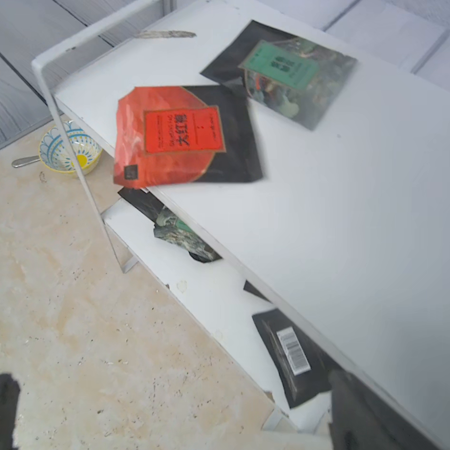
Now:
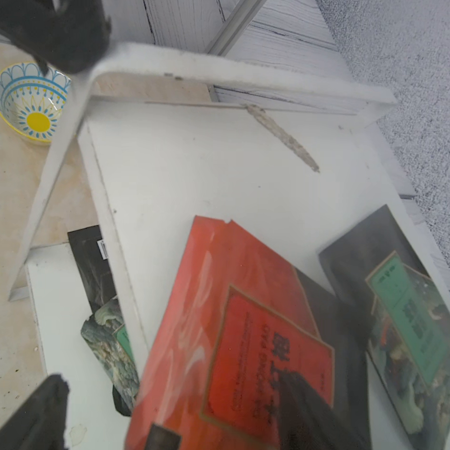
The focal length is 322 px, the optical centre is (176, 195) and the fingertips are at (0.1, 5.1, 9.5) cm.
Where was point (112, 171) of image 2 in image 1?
[75, 106]
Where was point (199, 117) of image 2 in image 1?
[109, 59]
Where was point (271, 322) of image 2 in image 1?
[172, 112]
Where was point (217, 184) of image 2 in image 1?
[130, 80]
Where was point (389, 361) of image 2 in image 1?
[265, 94]
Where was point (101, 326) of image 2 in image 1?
[164, 225]
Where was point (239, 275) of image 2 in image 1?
[148, 104]
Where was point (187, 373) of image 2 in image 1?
[132, 143]
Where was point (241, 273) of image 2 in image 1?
[148, 103]
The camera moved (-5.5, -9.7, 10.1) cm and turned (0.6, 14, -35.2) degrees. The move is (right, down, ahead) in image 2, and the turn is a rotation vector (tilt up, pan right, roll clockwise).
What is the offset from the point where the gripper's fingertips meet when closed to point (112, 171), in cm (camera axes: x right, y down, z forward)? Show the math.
Match in image 1: (75, 106)
Lens distortion: small
Without the rotation = (75, 106) rotated by (-0.6, -14, 35.2) degrees = (64, 32)
Disparity in y = 32 − 171 = -139 px
Pixels from centre = 32 − 195 = -163 px
Depth = (focal length × move down − pixels from centre × move ahead) ÷ disparity = (322 × (-9.7) − (-163) × 10.1) ÷ (-139) = (-3123.4 − (-1646.3)) ÷ (-139) = -1477.1 ÷ (-139) = 10.6 cm
Right of the camera = (x − centre x) × depth ÷ focal length = (112 − 176) × 10.6 ÷ 322 = -2.1 cm
Down from the camera = (y − centre y) × depth ÷ focal length = (171 − 195) × 10.6 ÷ 322 = -0.8 cm
From the fingertips = (right, down, depth) − fingertips = (-2.1, -0.8, 10.6) − (0.1, 5.1, 9.5) = (-2.2, -5.9, 1.1) cm
Would closing now pinch that exact spot? no
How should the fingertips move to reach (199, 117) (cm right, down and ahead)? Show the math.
Match in image 1: (109, 59)
Lens distortion: small
Without the rotation = (109, 59) rotated by (-0.6, -14, 35.2) degrees = (124, 18)
Disparity in y = 18 − 117 = -99 px
Pixels from centre = 18 − 195 = -177 px
Depth = (focal length × move down − pixels from centre × move ahead) ÷ disparity = (322 × (-9.7) − (-177) × 10.1) ÷ (-99) = (-3123.4 − (-1787.7)) ÷ (-99) = -1335.7 ÷ (-99) = 13.5 cm
Right of the camera ≈ 1.0 cm
Down from the camera ≈ -3.0 cm
From the fingertips = (right, down, depth) − fingertips = (1.0, -3.0, 13.5) − (0.1, 5.1, 9.5) = (0.9, -8.1, 4.0) cm
Would closing now pinch that exact spot? no
